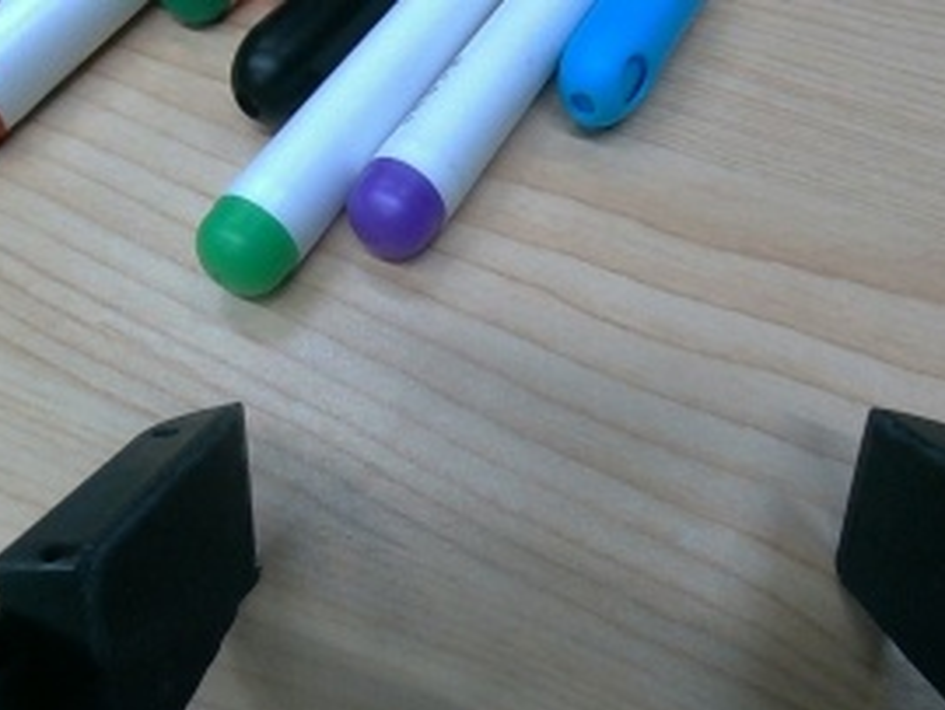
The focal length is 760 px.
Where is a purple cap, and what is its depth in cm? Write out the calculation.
Pixel: (397, 211)
Opposite edges: (362, 178), (426, 242)
Span in the image = sqrt((426 - 362)^2 + (242 - 178)^2) = 91 px
Actual span: about 1.4 cm
Depth = focal length * actual span / span in the image = 760 * 1.4 / 91 = 11.7 cm
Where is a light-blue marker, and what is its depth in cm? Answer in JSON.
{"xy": [635, 40], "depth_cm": 13.0}
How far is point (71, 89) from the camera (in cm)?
14.8
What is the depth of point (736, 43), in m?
0.152
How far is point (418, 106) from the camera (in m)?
0.125
